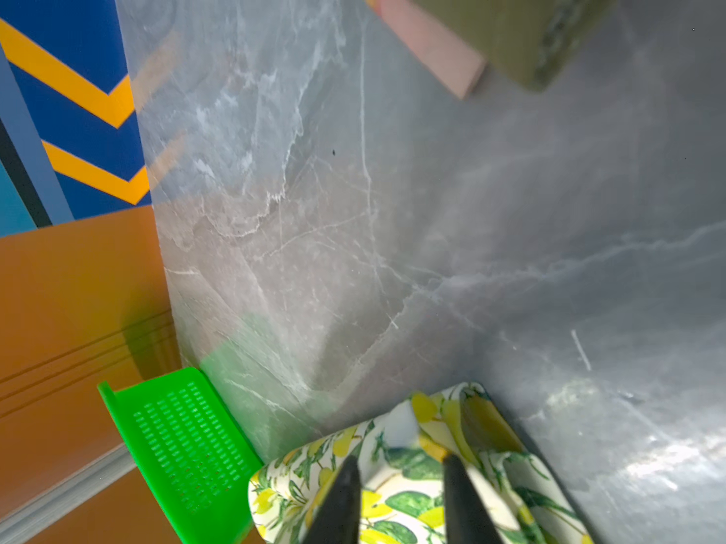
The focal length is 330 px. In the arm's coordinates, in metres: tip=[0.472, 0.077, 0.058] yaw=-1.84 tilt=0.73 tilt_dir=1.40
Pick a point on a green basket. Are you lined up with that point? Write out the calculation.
Green basket: pixel (198, 461)
Going straight down, the gripper lands at: (464, 394)
Gap right in the image ~ -0.295 m
Gap up in the image ~ -0.270 m
Image right, in the arm's axes = (cos(yaw), sin(yaw)) = (cos(-1.84), sin(-1.84)) = (-0.266, -0.964)
Image up, in the arm's axes = (-sin(yaw), cos(yaw)) = (0.964, -0.266)
Move = gap right * image right + gap up * image up = -0.295 * (-0.266, -0.964) + (-0.270) * (0.964, -0.266) = (-0.182, 0.356) m
Target = tip + move = (0.472, 0.077) + (-0.182, 0.356) = (0.290, 0.433) m
Distance to move = sqrt((-0.182)**2 + 0.356**2) = 0.400 m
Lined up (within 0.02 m)? 0.400 >= 0.02, so no
